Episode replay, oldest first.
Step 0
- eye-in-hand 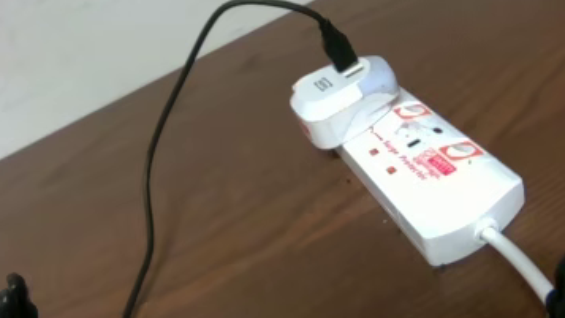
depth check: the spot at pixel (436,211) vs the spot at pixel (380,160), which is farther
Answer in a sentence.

Looking at the spot at pixel (436,211) and the spot at pixel (380,160), the one further back is the spot at pixel (380,160).

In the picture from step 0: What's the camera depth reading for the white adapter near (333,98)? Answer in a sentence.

Relative to the camera, the white adapter near (333,98) sits at a depth of 32.1 centimetres.

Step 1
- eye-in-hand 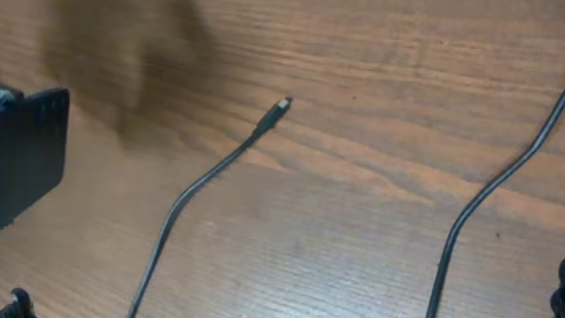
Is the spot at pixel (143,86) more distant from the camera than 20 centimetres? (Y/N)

Y

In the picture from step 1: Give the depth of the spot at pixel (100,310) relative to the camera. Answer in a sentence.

The spot at pixel (100,310) is at a depth of 43.0 centimetres.

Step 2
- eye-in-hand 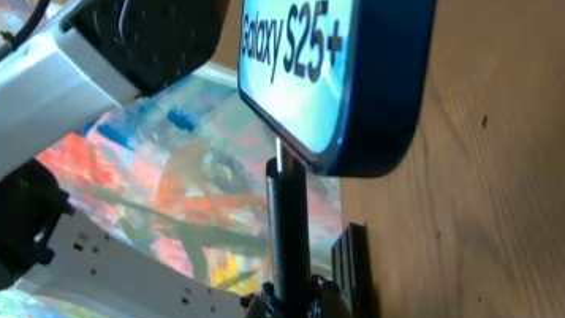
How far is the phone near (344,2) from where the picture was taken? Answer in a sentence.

The phone near (344,2) sits 4.6 centimetres from the camera.

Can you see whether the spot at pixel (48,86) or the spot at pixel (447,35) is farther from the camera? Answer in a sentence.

Out of the spot at pixel (48,86) and the spot at pixel (447,35), the one further from the camera is the spot at pixel (447,35).

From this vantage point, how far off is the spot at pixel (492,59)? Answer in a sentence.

Measured from the camera, the spot at pixel (492,59) is 51.4 centimetres away.

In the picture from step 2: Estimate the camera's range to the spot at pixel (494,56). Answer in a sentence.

The camera depth at the spot at pixel (494,56) is 51.3 centimetres.

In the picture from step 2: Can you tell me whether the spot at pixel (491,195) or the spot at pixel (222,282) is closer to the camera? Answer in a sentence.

Depth-wise, of the spot at pixel (491,195) and the spot at pixel (222,282), the nearer is the spot at pixel (491,195).

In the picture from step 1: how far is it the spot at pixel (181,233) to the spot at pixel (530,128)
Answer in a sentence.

In the real scene, the spot at pixel (181,233) and the spot at pixel (530,128) are separated by 26.3 centimetres, point to point.

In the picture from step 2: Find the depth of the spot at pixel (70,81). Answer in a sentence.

Measured from the camera, the spot at pixel (70,81) is 25.6 centimetres away.

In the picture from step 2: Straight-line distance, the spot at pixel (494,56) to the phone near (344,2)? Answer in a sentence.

The actual distance between the spot at pixel (494,56) and the phone near (344,2) is close to 51.8 centimetres.

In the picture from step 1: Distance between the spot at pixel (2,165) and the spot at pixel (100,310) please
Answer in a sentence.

distance from the spot at pixel (2,165) to the spot at pixel (100,310) is roughly 18.1 centimetres

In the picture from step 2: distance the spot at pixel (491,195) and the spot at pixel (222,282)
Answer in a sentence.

The vector from the spot at pixel (491,195) to the spot at pixel (222,282) has a length of 104.1 centimetres.

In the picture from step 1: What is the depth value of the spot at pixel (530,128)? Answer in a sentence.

The spot at pixel (530,128) appears at a camera distance of 31.8 centimetres.

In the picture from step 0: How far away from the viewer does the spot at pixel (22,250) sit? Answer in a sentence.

Along the camera's viewing axis, the spot at pixel (22,250) is 42.7 centimetres out.

